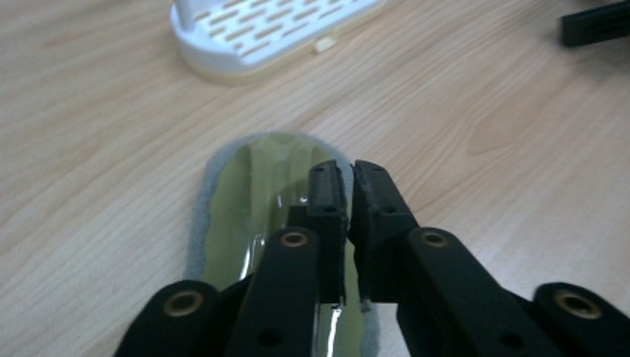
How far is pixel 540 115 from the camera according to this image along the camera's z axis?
0.22 m

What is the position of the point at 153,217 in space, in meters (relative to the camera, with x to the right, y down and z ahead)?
(-0.082, 0.020, 0.164)

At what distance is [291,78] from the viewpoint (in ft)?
0.70

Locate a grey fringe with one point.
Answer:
[199, 214]

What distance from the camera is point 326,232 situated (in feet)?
0.27

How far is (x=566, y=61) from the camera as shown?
24.3cm

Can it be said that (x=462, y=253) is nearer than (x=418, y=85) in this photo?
Yes

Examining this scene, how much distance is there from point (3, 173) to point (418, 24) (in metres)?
0.28

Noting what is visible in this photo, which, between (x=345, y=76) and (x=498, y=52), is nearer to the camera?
(x=345, y=76)

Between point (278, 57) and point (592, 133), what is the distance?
213mm

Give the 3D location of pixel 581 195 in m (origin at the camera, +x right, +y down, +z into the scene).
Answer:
(0.159, 0.010, 0.191)

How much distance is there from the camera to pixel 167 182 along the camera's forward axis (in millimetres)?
173

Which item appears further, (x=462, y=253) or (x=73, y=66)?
(x=73, y=66)

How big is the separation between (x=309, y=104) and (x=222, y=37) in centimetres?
7.1

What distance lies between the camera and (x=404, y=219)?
0.08 m

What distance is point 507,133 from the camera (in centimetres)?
20.7

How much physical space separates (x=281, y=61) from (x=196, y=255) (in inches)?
5.11

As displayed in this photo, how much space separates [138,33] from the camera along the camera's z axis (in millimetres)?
218
